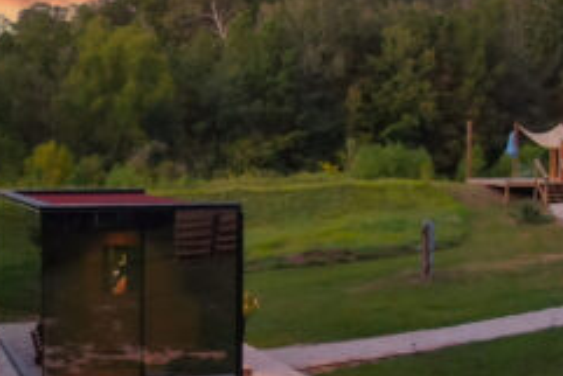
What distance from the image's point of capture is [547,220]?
91.4 ft

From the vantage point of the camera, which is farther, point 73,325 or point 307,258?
point 307,258

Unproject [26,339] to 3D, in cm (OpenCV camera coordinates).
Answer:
(-289, 173, 1065)

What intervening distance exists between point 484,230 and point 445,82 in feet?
104

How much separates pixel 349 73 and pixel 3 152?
896 inches

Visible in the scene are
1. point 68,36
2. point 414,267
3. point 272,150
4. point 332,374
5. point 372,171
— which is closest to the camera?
point 332,374

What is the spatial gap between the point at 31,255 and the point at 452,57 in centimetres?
5041

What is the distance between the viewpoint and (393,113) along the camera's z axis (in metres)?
56.8

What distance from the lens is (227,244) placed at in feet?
34.0

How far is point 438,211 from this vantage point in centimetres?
3235

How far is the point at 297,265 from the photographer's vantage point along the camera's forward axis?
23.0m

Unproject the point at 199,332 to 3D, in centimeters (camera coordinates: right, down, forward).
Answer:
(-89, 157, 1036)

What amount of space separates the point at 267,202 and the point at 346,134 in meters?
21.1

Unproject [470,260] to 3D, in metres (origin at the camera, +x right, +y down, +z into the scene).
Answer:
(4.03, 1.59, 21.55)

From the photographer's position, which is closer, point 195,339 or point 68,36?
point 195,339

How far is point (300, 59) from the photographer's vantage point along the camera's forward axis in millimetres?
58723

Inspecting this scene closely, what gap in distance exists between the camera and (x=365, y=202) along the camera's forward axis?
3701 centimetres

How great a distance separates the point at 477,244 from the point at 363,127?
3281 centimetres

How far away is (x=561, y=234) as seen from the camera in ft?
81.1

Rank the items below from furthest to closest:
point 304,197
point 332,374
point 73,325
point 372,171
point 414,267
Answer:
point 372,171, point 304,197, point 414,267, point 332,374, point 73,325

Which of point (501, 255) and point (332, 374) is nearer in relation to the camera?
point (332, 374)

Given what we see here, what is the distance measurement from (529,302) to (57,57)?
1935 inches

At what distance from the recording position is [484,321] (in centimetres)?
1514
